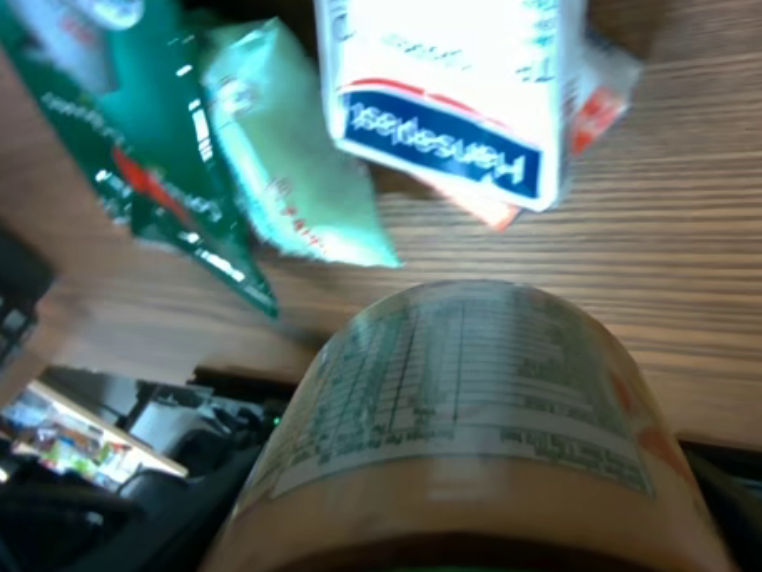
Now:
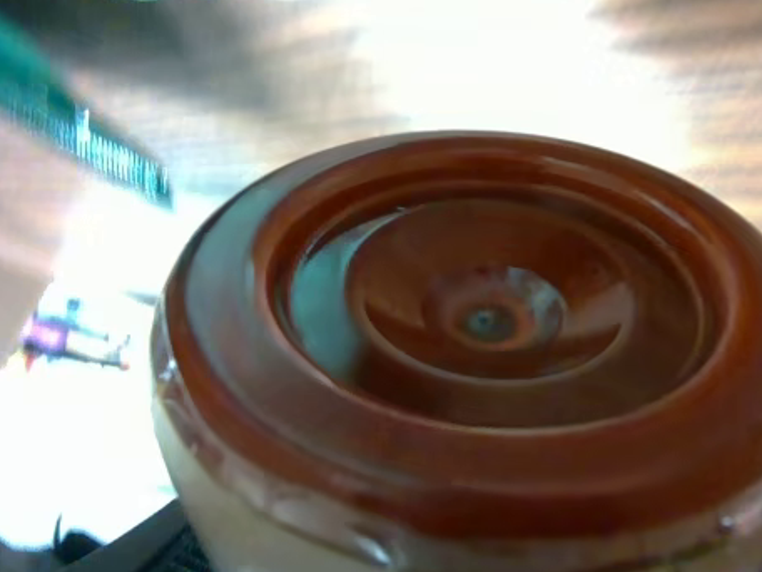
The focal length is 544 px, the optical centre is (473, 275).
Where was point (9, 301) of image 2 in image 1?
[8, 377]
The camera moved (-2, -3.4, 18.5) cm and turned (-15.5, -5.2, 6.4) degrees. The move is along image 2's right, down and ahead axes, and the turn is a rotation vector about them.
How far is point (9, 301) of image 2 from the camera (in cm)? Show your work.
Match in image 1: (8, 377)
Lens distortion: small
Without the rotation = (8, 377) rotated by (15.5, 5.2, -6.4) degrees = (102, 271)
Shift in x = 102 - 9 = 93 px
Pixels from centre = 102 - 473 = -371 px
Depth = (focal length * move right - pixels from centre * move ahead) / shift = (544 * (-2) - (-371) * 18.5) / 93 = (-1088 - (-6863.5)) / 93 = 5775.5 / 93 = 62.1 cm
